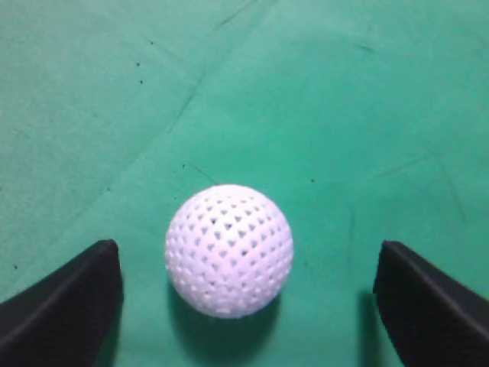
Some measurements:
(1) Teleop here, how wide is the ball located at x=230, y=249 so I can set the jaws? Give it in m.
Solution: Roughly 0.038 meters.
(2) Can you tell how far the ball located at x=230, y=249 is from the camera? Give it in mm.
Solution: The depth is 100 millimeters.
